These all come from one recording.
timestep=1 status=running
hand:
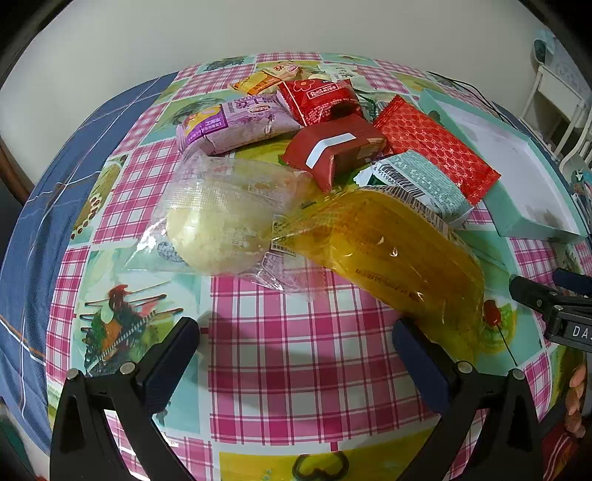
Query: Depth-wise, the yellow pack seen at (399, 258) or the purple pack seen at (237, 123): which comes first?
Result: yellow pack
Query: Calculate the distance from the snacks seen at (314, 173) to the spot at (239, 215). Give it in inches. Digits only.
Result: 3.1
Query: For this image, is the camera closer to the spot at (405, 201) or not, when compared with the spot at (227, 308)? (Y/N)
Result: Y
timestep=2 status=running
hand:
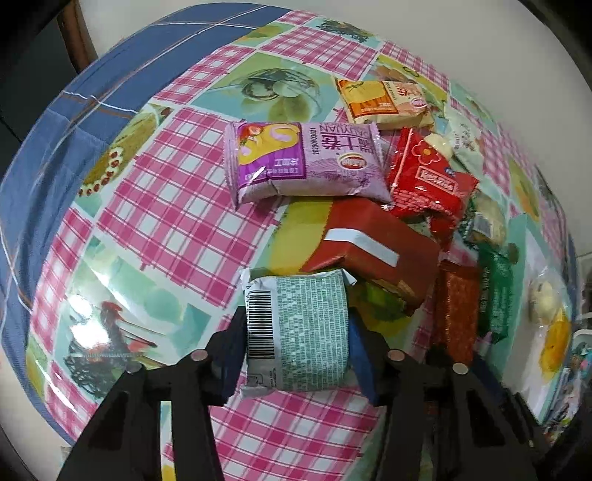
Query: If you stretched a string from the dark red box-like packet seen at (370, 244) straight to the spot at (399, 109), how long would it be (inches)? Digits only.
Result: 5.3
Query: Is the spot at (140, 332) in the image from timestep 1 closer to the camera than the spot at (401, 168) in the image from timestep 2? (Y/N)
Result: Y
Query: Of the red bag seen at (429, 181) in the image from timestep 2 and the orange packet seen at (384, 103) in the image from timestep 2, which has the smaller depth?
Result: red bag
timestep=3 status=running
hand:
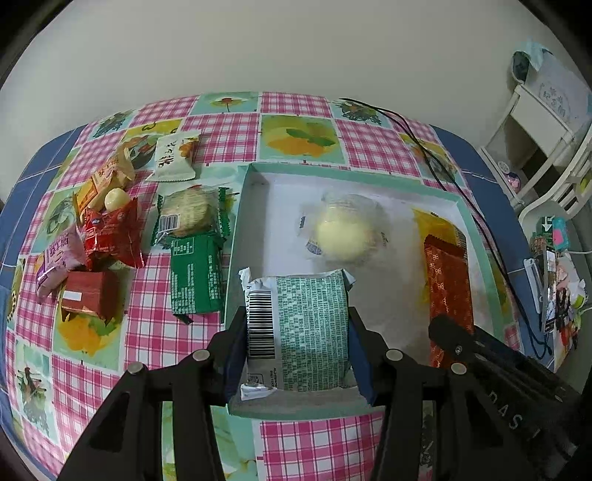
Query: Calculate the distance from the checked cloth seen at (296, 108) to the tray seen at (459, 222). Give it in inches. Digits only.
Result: 12.6
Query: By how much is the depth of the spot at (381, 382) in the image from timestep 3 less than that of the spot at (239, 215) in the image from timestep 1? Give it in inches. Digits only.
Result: 1.0
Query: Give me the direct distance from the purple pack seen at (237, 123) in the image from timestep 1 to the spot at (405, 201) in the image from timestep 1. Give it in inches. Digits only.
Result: 5.4
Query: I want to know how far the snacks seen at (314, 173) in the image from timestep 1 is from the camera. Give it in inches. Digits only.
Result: 5.9
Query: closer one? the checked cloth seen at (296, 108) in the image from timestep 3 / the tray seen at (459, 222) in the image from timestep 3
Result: tray
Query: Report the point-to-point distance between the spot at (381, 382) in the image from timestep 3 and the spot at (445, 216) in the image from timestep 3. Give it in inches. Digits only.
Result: 11.5
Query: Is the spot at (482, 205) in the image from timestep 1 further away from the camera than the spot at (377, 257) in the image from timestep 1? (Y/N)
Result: Y
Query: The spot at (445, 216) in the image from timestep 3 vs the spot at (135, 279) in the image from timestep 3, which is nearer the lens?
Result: spot at (135, 279) in the image from timestep 3
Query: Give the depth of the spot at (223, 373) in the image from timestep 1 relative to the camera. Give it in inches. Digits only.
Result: 3.9
